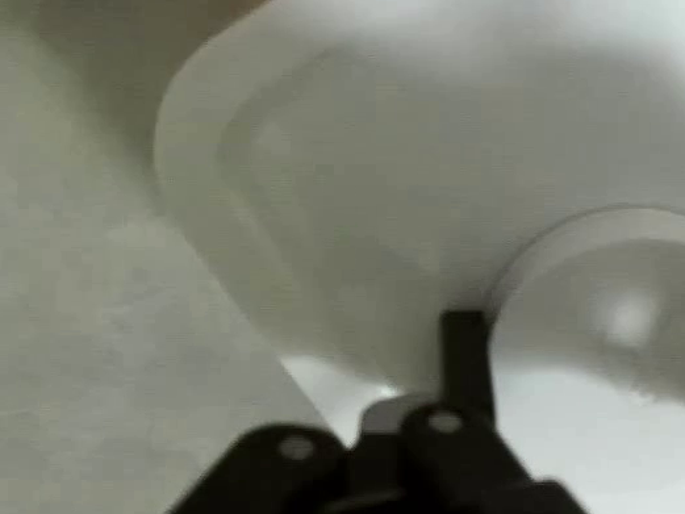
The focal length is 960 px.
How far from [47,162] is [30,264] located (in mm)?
40

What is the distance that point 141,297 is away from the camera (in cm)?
35.7

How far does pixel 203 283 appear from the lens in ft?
1.16

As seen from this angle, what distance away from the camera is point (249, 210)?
0.16 metres

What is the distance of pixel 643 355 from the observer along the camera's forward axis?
15.7 cm

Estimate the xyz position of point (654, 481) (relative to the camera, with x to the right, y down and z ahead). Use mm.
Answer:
(56, 41, 168)

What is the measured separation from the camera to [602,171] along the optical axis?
155mm

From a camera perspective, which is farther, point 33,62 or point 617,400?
point 33,62

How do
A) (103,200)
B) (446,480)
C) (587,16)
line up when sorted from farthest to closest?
(103,200) > (587,16) > (446,480)

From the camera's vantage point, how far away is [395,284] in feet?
0.55

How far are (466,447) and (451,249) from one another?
53 mm

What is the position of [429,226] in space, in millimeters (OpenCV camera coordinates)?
(15, -5, 163)

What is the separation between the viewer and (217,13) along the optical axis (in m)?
0.31

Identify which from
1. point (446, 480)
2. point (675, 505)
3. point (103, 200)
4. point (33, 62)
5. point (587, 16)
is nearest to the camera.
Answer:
point (446, 480)

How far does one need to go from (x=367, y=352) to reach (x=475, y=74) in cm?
5.5

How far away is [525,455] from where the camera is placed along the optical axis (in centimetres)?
16.7

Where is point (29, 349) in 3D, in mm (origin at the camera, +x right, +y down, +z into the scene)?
(-112, 34, 367)

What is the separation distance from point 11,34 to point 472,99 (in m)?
0.20

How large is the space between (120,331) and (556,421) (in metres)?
0.23

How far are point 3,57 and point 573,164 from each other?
0.22 m

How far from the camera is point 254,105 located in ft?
0.51

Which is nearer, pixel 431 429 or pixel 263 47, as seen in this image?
pixel 431 429

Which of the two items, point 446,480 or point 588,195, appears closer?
point 446,480
